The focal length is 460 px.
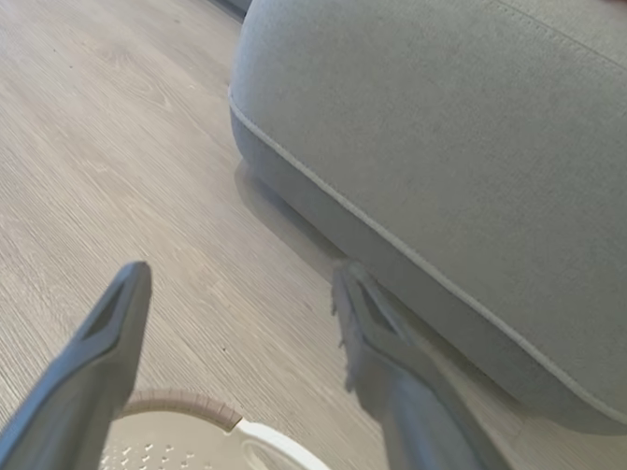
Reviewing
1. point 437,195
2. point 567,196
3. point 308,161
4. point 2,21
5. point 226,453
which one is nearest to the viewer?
point 226,453

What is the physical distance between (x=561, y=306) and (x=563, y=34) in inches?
8.70

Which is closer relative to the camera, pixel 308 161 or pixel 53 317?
pixel 53 317

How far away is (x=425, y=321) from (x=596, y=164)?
0.802 feet

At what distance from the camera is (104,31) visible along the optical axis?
0.792m

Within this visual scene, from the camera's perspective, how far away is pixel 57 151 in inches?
21.70

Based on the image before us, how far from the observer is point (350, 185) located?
0.489 meters

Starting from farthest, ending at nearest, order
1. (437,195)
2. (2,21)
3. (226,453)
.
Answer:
(2,21) → (437,195) → (226,453)

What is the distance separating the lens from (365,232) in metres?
0.509

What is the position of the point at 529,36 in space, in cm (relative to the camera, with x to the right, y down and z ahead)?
(16.7, -15.6, 37.2)

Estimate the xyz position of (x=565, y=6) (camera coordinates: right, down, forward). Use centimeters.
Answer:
(19.9, -18.2, 37.7)

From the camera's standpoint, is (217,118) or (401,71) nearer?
(401,71)

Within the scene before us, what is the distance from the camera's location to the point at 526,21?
37.3cm

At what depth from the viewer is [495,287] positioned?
44.2cm

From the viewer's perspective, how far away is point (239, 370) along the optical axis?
0.452 metres

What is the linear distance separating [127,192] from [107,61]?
1.068 feet

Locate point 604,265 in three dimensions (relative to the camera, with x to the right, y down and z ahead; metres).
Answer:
(0.226, 0.024, 0.386)

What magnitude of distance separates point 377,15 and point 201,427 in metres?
0.372

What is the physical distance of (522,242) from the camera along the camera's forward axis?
0.413 metres

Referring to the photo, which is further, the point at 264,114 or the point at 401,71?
the point at 264,114

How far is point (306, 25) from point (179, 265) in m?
0.292

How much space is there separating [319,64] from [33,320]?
0.374 m

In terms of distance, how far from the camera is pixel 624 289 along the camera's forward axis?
38.4 cm
